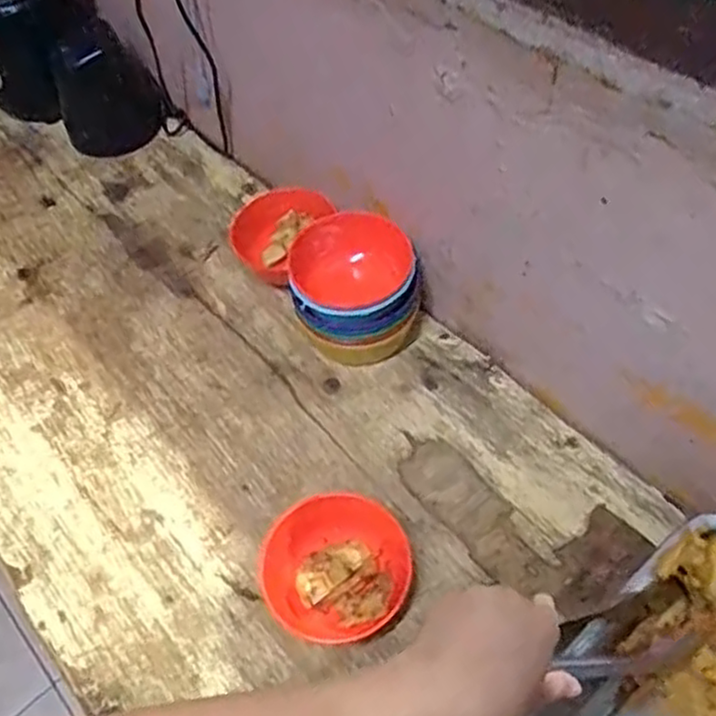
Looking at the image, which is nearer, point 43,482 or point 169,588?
point 169,588

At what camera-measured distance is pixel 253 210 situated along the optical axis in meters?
0.773

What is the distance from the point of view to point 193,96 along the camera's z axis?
2.889 feet

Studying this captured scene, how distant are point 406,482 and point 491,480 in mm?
72

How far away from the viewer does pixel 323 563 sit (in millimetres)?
555

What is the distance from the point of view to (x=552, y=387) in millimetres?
633

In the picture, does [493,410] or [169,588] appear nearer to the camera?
[169,588]

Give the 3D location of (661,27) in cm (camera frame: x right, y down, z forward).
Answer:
(15.4, -16.8, 36.8)

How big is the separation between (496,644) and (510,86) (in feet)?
1.082

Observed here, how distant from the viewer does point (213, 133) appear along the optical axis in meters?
0.870

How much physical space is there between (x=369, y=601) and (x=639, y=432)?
24.7 centimetres

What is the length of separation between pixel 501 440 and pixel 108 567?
35.0 cm

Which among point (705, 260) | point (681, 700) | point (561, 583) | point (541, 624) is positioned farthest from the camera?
point (561, 583)

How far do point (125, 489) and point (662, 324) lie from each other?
1.513 ft

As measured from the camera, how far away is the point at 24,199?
33.54 inches

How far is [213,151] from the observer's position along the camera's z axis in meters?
0.893

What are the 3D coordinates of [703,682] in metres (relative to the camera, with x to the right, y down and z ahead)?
(0.235, 0.221, 0.491)

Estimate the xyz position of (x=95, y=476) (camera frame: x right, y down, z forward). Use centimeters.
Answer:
(-23.5, 10.6, 64.8)

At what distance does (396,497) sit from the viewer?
61.8cm

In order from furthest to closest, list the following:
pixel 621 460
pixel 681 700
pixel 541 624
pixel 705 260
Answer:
pixel 621 460
pixel 681 700
pixel 705 260
pixel 541 624

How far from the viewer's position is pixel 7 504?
0.635 metres

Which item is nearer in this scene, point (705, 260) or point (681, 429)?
point (705, 260)

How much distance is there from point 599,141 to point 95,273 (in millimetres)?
569
